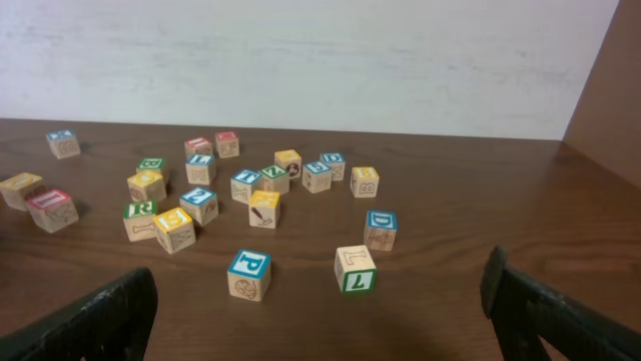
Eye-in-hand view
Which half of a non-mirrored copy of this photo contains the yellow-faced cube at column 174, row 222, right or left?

left

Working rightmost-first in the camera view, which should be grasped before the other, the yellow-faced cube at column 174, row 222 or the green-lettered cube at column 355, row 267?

the green-lettered cube

